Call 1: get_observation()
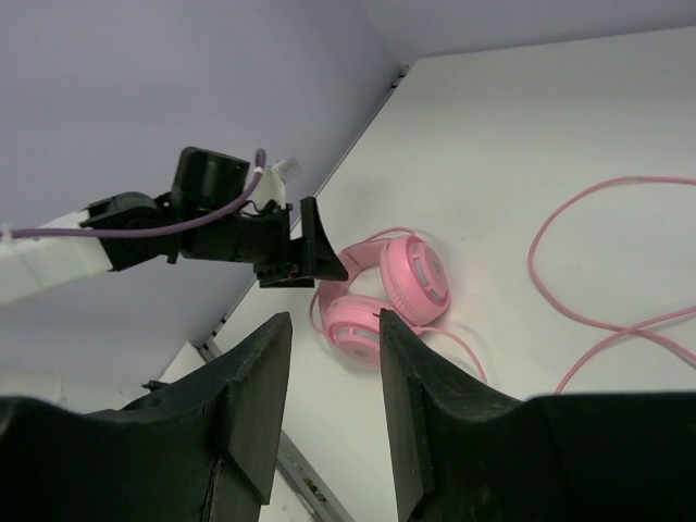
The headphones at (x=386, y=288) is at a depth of 18.3 inches.
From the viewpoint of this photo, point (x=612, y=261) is 16.6 inches away.
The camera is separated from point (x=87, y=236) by 15.2 inches.
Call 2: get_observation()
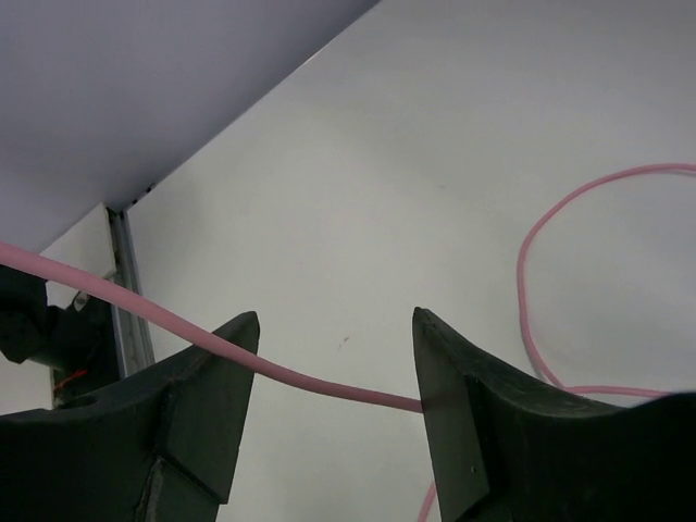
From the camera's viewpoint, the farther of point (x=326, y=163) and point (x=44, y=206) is point (x=44, y=206).
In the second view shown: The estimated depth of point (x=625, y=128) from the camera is 13.5 inches.
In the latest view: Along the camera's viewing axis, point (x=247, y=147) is 23.1 inches out.
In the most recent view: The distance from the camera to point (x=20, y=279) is 16.3 inches.
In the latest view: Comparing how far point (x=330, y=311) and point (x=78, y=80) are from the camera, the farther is point (x=78, y=80).
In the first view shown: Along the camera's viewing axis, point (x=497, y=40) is 28.3 inches out.
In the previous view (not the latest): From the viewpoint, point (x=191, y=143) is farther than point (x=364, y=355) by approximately 10.0 inches.
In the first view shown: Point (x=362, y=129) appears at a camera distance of 35.8 inches.
